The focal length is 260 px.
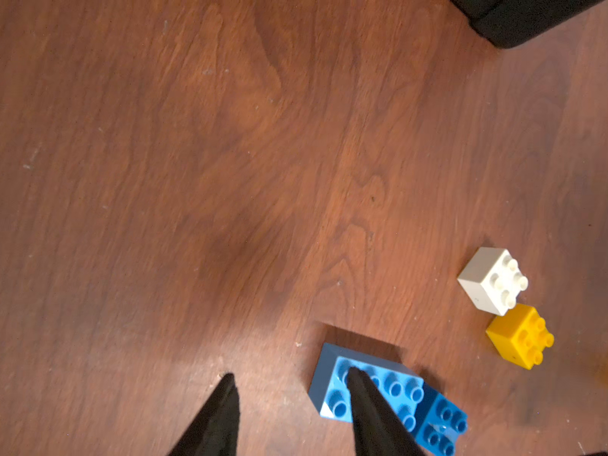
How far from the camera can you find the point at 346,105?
0.511ft

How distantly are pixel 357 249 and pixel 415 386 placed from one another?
81 millimetres

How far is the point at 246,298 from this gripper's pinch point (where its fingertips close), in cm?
5.6

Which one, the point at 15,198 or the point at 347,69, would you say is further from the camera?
the point at 347,69

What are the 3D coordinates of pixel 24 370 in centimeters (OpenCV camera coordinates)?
(-12.4, 5.9, 11.0)

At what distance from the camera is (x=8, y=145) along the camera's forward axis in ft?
0.350

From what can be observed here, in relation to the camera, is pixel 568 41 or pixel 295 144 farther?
pixel 568 41

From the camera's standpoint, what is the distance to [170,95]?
4.94 inches

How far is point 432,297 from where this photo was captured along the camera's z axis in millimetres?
181

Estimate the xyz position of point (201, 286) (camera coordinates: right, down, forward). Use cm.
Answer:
(-5.4, 2.9, 13.2)

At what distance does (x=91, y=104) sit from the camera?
115 millimetres

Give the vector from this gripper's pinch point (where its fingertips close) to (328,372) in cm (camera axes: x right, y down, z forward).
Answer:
(1.5, 2.4, 4.6)

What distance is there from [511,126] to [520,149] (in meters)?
0.019

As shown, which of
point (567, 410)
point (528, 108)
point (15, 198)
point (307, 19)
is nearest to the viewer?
point (15, 198)

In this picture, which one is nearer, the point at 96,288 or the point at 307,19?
the point at 96,288

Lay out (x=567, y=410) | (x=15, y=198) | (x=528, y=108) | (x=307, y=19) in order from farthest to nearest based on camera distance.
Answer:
(x=567, y=410)
(x=528, y=108)
(x=307, y=19)
(x=15, y=198)

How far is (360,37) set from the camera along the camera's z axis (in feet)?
0.516

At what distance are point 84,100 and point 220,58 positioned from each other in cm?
6.6

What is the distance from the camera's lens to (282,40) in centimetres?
14.2

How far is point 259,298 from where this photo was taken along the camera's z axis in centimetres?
14.2

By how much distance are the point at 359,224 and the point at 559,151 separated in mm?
198

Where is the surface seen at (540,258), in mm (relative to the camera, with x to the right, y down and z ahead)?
(196, 24, 216)

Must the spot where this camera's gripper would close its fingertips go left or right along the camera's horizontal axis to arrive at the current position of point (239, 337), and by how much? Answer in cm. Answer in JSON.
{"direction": "left", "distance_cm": 3.4}

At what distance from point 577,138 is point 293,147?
0.258 m

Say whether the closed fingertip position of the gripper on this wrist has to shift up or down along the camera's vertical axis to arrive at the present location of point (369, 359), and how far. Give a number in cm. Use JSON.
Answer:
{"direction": "down", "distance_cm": 2.3}

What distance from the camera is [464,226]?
0.619 feet

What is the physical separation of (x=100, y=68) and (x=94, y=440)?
165 mm
